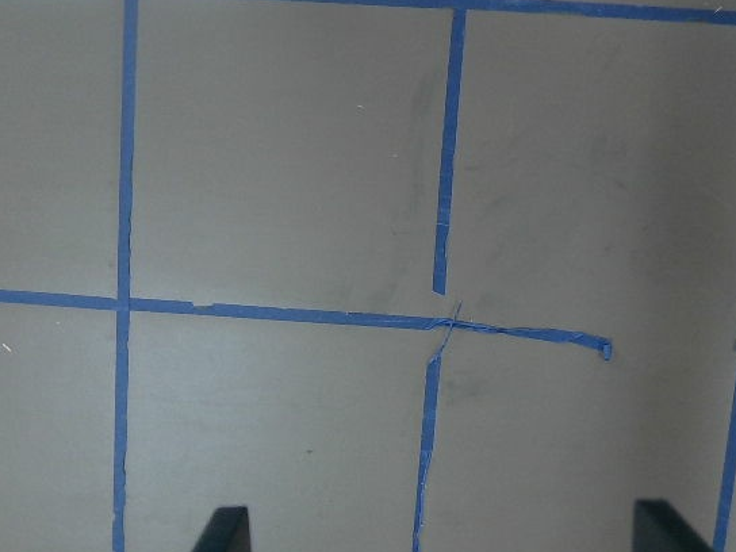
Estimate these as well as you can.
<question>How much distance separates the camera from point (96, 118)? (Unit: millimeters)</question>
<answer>484 millimeters, roughly.</answer>
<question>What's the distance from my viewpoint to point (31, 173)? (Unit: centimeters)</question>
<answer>The camera is 49.2 centimeters from point (31, 173).</answer>
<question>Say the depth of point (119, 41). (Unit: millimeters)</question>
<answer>It's roughly 478 millimeters from the lens.</answer>
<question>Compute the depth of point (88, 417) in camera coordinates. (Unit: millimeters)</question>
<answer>It's 509 millimeters away.</answer>
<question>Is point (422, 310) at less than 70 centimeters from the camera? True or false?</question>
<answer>true</answer>
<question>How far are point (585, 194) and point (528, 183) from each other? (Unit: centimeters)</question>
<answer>About 4.3 centimeters apart.</answer>
